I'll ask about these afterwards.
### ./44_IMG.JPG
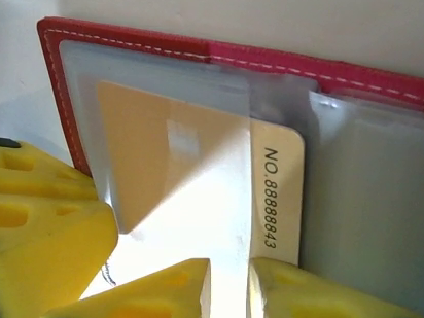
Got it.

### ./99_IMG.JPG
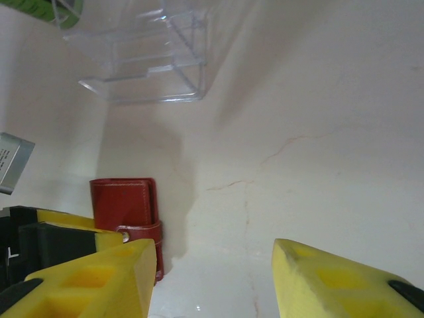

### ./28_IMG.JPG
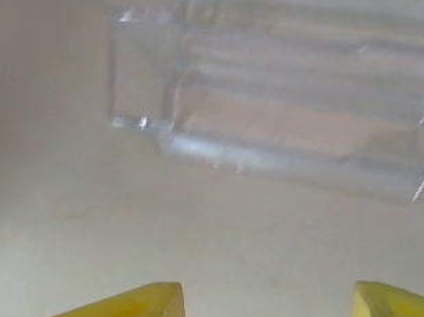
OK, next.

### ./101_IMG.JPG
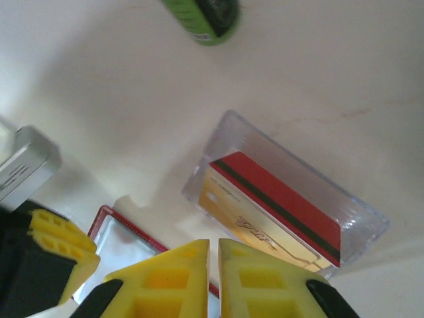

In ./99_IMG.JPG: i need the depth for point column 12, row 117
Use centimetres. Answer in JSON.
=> {"result_cm": 34.3}
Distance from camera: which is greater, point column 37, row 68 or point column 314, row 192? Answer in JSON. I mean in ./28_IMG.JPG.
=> {"result": "point column 37, row 68"}
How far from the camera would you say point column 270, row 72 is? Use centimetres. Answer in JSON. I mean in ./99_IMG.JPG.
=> {"result_cm": 19.8}
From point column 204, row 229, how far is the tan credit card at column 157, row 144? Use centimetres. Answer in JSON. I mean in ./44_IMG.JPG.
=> {"result_cm": 2.4}
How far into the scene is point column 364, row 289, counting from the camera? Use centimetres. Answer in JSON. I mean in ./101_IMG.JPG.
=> {"result_cm": 18.1}
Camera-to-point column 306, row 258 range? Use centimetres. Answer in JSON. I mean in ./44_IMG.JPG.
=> {"result_cm": 8.6}
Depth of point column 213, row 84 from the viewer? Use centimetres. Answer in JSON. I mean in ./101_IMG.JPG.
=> {"result_cm": 22.1}
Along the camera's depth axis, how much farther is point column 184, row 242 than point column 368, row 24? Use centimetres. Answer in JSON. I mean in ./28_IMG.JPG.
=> {"result_cm": 3.5}
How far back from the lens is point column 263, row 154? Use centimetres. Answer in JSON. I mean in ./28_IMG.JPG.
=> {"result_cm": 20.6}
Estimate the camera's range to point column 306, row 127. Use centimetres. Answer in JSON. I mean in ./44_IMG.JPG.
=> {"result_cm": 7.1}
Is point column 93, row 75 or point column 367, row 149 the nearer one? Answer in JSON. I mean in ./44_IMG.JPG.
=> {"result": "point column 367, row 149"}
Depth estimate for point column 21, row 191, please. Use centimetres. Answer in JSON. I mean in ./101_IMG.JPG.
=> {"result_cm": 15.6}
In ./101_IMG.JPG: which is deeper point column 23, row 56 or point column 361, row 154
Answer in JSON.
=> {"result": "point column 23, row 56"}
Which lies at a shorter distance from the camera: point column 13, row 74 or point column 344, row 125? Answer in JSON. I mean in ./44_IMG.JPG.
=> {"result": "point column 344, row 125"}
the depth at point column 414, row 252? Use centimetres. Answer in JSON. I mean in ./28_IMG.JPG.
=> {"result_cm": 19.2}
